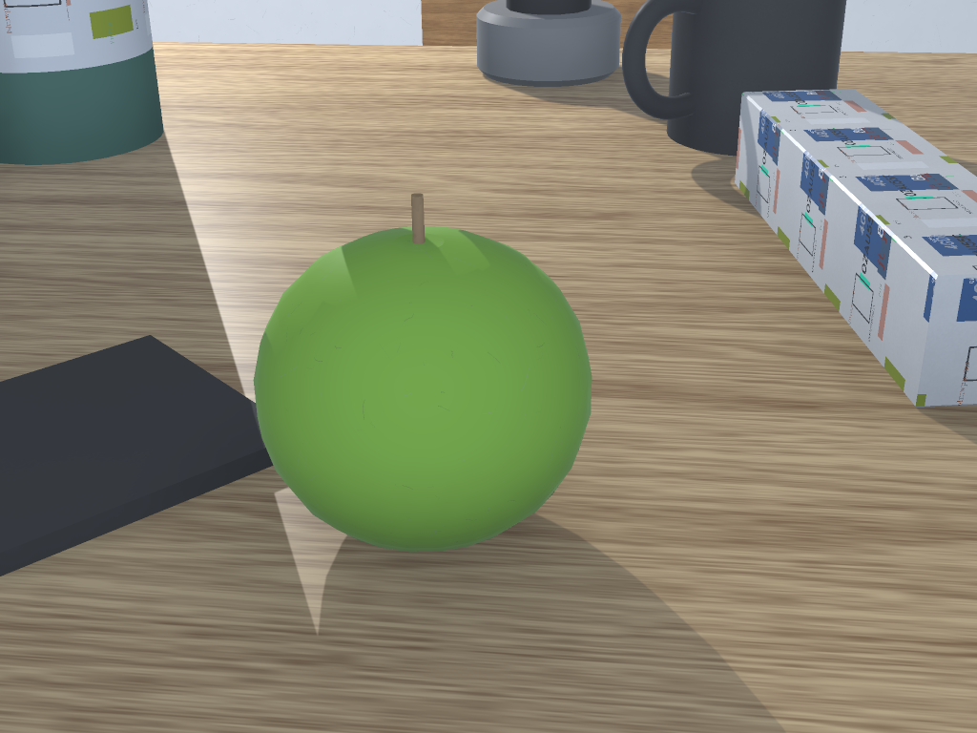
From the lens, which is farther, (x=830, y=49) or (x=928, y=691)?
(x=830, y=49)

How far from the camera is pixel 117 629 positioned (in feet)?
0.826

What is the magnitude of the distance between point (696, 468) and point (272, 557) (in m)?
0.105

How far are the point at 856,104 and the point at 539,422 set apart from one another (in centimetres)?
27.9

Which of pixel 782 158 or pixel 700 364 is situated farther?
pixel 782 158

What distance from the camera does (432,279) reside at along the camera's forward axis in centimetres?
24.5

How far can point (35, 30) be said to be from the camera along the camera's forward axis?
51.5 centimetres

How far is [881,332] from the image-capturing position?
35.4 centimetres

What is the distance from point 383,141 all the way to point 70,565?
0.332 metres

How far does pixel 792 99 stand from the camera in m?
0.476

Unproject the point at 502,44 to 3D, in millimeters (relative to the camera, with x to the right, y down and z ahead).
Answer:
(7, -169, 652)

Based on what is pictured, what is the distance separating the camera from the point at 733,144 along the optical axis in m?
0.539

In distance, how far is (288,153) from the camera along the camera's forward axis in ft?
1.811

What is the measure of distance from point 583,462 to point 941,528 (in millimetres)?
85

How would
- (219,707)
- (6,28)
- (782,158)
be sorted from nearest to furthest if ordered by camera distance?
(219,707)
(782,158)
(6,28)

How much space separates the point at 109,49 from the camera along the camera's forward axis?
533 millimetres

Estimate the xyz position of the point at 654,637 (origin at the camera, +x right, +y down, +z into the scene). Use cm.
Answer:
(3.3, 5.4, 24.8)

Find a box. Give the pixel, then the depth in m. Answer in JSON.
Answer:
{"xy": [872, 229], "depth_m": 0.357}
